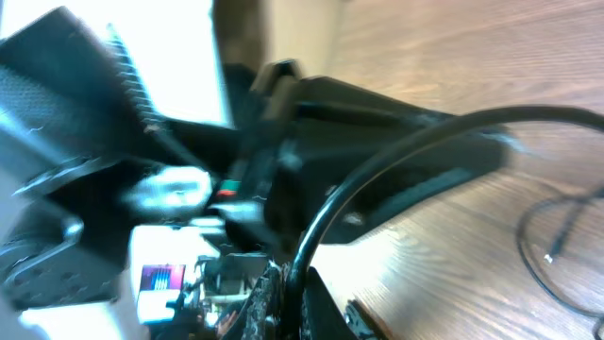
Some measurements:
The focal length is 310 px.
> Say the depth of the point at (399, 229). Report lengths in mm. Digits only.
599
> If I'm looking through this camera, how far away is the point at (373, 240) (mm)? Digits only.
666
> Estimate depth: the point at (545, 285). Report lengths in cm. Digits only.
36.4
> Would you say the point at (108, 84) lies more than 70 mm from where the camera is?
Yes
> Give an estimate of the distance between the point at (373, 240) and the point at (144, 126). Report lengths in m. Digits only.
0.603
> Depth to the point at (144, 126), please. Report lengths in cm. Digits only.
13.7
